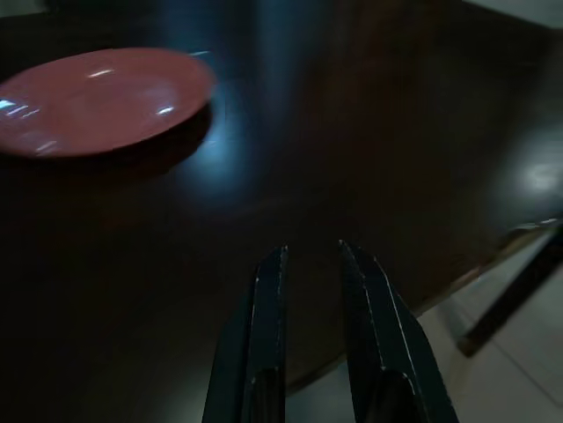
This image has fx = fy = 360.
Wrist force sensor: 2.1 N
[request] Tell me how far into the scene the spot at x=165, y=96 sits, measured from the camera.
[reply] approx. 34.9 centimetres
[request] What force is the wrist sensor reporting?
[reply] 2.1 N
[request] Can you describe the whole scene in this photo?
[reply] A glossy dark table fills most of the view, with a reddish-pink plate resting on it at the upper left. Two dark gripper fingers reach up from the bottom of the frame. Beyond the table's edge on the right, a pale tiled floor and a dark leg-like post are visible, and the lighting is dim.
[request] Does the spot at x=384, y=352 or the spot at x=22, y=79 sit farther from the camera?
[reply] the spot at x=22, y=79
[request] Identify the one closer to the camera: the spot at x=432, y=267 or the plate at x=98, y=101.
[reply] the spot at x=432, y=267
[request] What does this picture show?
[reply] It shows a robot gripper's dark fingers over a dark, glossy table that holds a reddish plate.
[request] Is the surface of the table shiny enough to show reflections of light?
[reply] Yes, patches of light are reflected on it.
